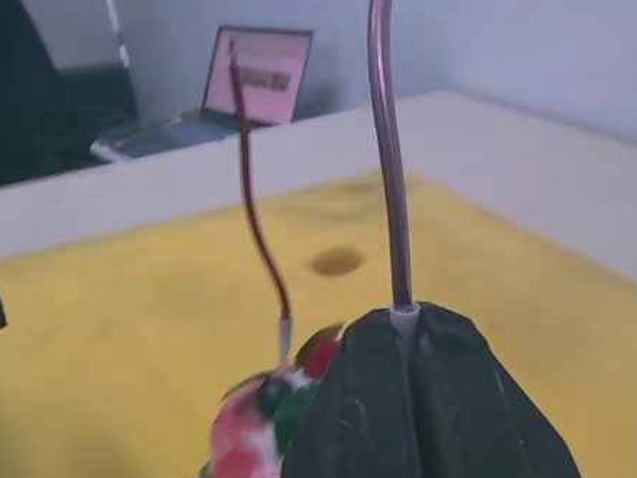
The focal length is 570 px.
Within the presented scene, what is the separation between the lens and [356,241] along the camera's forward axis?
1.507ft

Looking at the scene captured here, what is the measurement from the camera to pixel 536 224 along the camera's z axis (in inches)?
18.98

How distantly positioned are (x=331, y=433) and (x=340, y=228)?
42.0 cm

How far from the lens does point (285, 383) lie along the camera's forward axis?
18.5 centimetres

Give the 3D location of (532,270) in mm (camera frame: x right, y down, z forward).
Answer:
(156, 23, 403)

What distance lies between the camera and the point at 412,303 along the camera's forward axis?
94 mm

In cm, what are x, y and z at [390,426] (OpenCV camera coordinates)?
(0.8, 2.2, 6.4)

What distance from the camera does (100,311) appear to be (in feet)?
1.309

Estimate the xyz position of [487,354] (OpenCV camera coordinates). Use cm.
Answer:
(2.4, 1.6, 7.7)

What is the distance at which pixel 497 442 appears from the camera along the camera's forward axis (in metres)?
0.062

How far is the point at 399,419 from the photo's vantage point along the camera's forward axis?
0.212 feet

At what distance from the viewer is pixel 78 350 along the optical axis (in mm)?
364

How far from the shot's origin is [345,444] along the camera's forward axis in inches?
2.45
